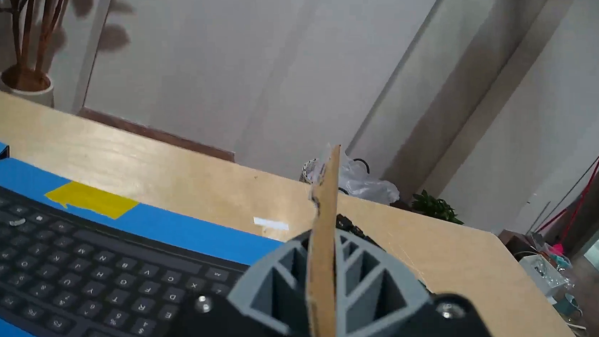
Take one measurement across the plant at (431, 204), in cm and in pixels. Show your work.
True size ≈ 27.7 cm
Edges: (413, 198), (456, 214)
Size in pixels = √((456 − 413)² + (214 − 198)²) = 46 px
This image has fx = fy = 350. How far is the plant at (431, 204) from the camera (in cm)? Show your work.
Distance = focal length × true size ÷ size in pixels = 350 × 27.7 ÷ 46 = 210.8 cm
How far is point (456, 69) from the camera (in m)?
2.06
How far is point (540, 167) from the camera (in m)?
2.44
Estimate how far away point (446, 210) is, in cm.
210.6
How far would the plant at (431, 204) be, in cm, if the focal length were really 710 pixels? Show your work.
Distance = focal length × true size ÷ size in pixels = 710 × 27.7 ÷ 46 = 427.5 cm
